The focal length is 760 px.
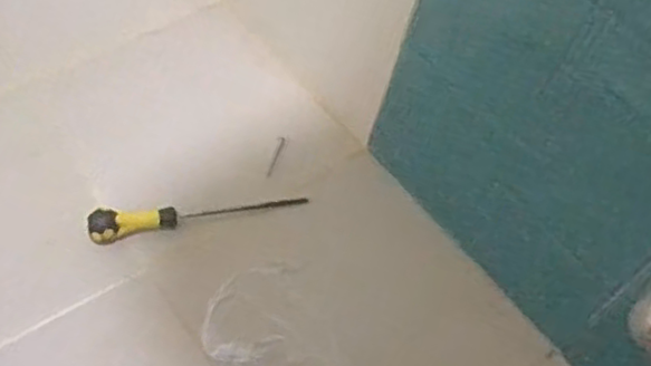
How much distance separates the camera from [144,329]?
0.757 metres

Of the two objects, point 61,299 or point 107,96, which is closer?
point 61,299

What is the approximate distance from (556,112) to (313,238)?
0.291 m

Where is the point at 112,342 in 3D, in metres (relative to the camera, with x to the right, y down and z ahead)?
(-0.216, 0.162, 0.744)

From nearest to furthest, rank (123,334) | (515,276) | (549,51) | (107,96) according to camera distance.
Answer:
1. (549,51)
2. (123,334)
3. (515,276)
4. (107,96)

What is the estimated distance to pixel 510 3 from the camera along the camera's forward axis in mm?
683

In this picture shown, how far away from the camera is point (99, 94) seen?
962 mm

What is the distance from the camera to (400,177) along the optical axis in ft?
3.007

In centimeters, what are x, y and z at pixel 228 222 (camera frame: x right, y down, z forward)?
(-11.0, 4.5, 85.3)

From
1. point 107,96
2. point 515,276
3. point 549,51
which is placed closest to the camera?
point 549,51

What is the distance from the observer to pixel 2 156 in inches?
37.56

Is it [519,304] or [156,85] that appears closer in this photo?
[519,304]

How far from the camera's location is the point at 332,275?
2.780 feet

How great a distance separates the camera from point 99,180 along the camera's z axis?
0.924m

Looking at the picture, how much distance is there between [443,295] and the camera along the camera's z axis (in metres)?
0.852

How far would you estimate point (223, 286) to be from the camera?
800mm

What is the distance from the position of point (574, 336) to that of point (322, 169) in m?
0.324

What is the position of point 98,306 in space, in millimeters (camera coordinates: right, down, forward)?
(-239, 130, 774)

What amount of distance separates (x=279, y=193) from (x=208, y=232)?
0.103 m

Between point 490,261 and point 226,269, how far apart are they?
28.8cm

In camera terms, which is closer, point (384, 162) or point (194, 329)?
point (194, 329)

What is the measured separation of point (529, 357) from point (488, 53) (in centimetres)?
31.4
